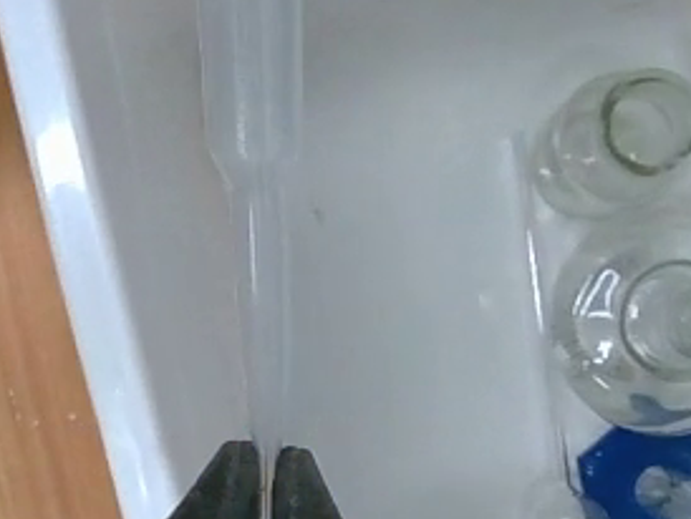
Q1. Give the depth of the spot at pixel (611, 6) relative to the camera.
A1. around 389 mm

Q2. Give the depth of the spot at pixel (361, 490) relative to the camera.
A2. around 380 mm

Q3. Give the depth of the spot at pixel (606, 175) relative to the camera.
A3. around 328 mm

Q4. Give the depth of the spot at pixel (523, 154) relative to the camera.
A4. around 388 mm

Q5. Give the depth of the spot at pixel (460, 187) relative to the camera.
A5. around 387 mm

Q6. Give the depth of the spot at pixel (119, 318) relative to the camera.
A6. around 204 mm

